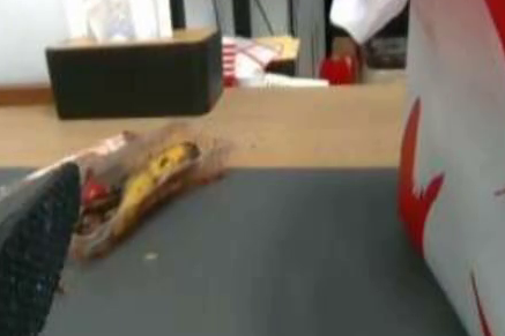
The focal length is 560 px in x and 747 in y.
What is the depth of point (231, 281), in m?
0.438
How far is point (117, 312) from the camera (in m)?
0.417
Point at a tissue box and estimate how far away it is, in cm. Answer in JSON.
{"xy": [163, 77], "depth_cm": 74.8}
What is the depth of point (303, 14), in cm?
237.4
